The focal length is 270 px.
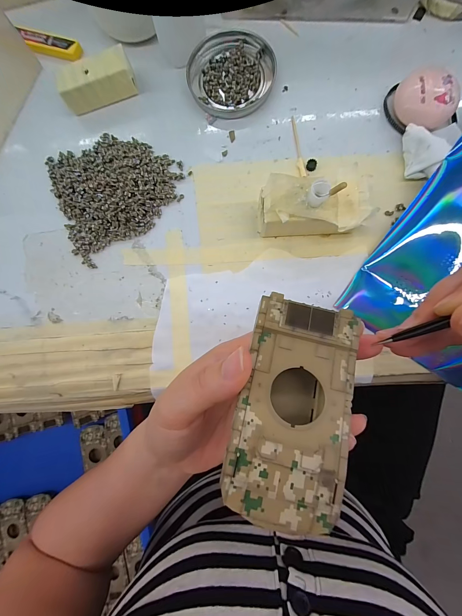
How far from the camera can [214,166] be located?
0.791 feet

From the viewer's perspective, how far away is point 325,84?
24.4 centimetres

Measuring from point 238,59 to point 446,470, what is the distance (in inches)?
49.88

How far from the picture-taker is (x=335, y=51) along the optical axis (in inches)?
9.71

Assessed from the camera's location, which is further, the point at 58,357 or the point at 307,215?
the point at 58,357

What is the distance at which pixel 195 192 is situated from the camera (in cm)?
23.9

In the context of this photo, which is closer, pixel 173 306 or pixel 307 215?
pixel 307 215

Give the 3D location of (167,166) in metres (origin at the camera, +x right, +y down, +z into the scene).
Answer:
(-0.058, -0.128, 0.240)

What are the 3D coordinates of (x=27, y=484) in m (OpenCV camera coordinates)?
(-0.482, 0.416, 0.627)

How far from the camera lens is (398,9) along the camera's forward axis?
0.792 feet

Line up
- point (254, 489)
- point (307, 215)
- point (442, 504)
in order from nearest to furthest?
point (254, 489)
point (307, 215)
point (442, 504)

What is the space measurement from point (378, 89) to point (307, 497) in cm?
32.0

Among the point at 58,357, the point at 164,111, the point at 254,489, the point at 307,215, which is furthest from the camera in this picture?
the point at 164,111

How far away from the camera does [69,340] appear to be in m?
0.230

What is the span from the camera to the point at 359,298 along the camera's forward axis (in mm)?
222

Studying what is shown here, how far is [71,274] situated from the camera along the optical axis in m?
0.240

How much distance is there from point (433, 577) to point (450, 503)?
25.0 cm

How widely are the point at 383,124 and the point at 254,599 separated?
0.370m

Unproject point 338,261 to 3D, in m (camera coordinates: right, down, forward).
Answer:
(0.091, -0.040, 0.226)

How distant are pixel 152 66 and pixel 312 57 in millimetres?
149

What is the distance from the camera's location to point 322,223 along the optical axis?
0.653 ft

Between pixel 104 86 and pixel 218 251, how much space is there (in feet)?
0.582

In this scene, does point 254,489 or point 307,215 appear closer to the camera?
point 254,489
